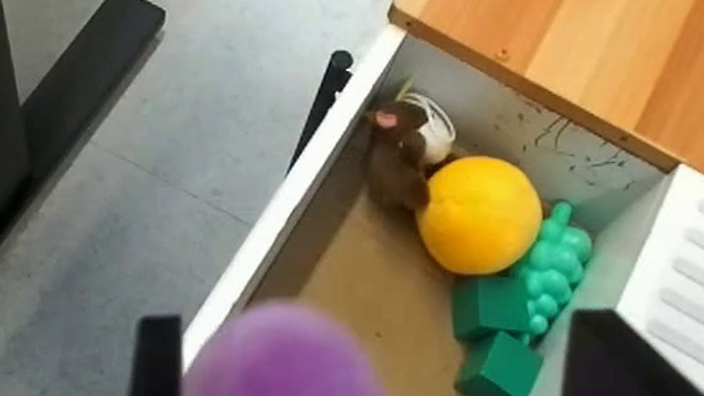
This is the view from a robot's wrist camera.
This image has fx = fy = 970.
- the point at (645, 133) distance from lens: 49.0 cm.
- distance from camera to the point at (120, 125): 105.9 cm.
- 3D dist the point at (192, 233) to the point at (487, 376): 58.4 cm.
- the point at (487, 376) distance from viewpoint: 48.5 cm.
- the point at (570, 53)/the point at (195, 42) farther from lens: The point at (195, 42).
